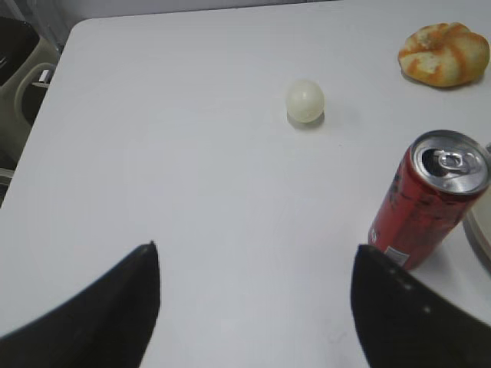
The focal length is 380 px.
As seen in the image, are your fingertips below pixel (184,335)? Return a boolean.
false
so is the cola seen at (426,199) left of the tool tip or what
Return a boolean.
false
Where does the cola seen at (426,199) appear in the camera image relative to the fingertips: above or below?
above
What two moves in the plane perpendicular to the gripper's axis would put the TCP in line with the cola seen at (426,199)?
right by 120 mm / down by 37 mm
